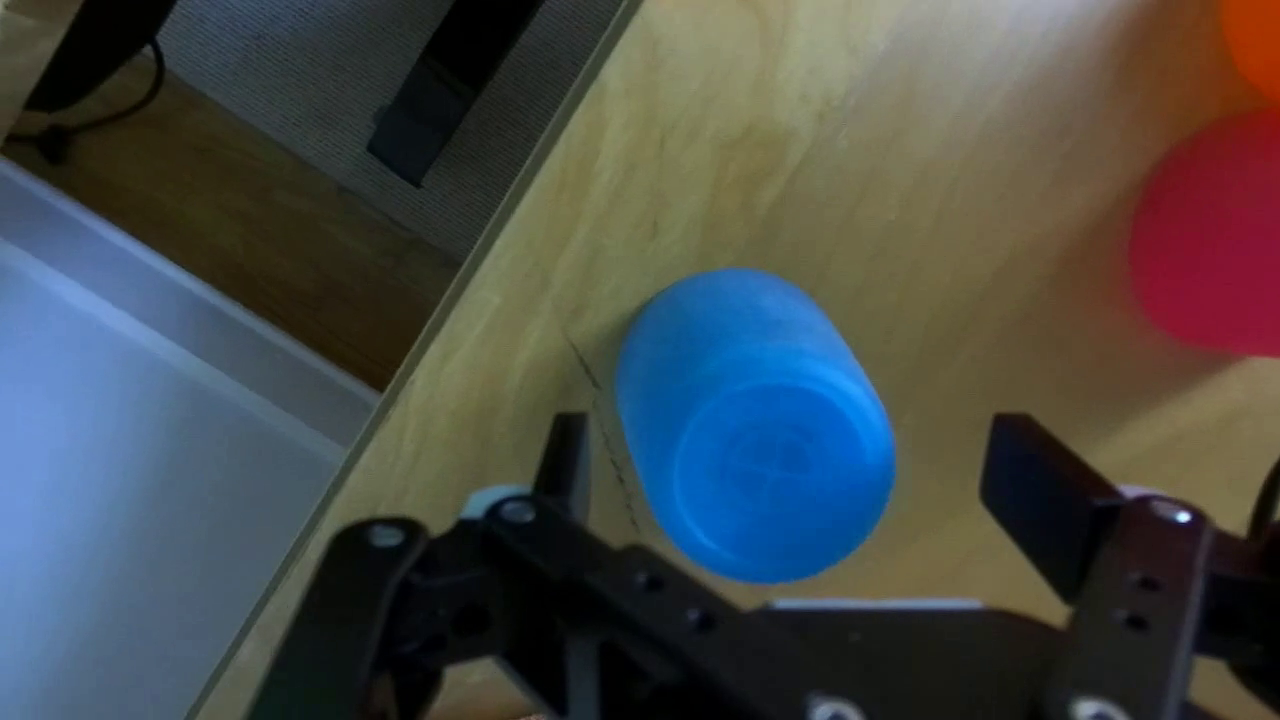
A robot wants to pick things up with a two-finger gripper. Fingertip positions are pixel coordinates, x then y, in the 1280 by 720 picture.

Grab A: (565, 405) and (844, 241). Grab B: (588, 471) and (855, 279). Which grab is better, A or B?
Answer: B

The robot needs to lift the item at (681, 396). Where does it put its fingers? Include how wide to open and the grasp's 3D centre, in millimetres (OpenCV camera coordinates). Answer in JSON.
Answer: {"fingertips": [[605, 481], [890, 347]], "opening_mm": 81, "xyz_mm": [26, 14, 189]}

